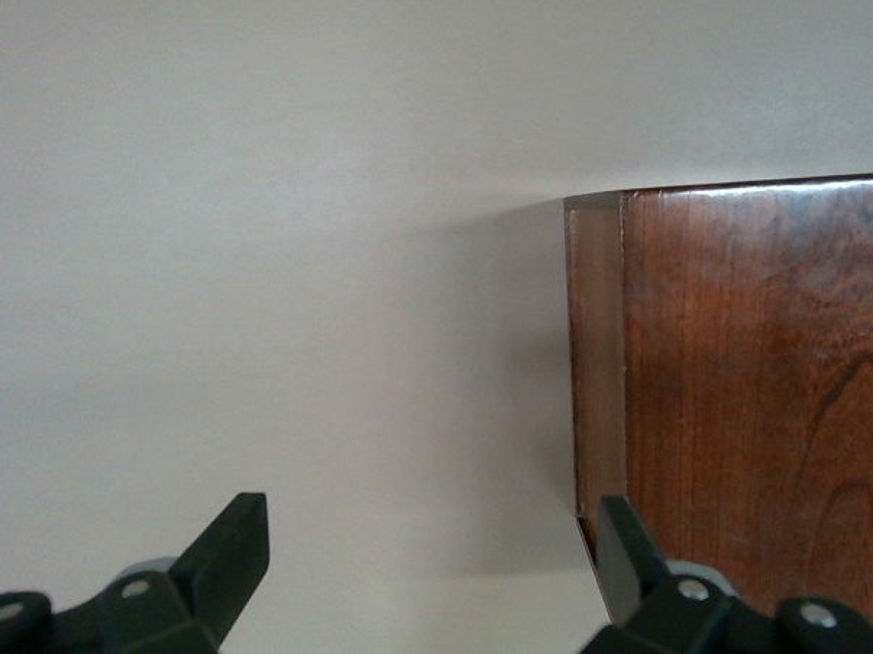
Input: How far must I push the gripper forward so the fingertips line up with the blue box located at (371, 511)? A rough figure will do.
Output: Blue box not found.
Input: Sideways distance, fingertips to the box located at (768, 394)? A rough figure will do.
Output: 207 millimetres to the right.
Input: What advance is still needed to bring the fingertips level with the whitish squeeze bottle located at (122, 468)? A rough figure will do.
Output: Not in frame.
